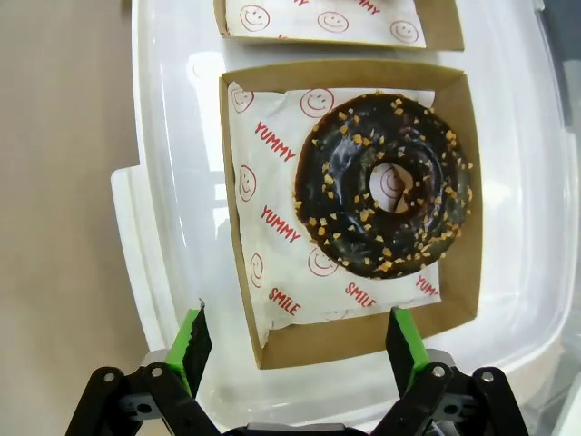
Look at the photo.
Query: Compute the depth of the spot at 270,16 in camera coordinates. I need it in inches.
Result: 6 in from the camera.
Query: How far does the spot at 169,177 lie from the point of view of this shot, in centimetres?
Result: Looks like 16 cm.
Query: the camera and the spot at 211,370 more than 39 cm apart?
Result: no
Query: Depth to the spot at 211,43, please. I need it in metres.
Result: 0.16 m, roughly.
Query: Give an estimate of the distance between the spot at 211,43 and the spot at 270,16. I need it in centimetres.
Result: My estimate is 4 cm.
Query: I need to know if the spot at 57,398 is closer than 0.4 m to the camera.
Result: yes
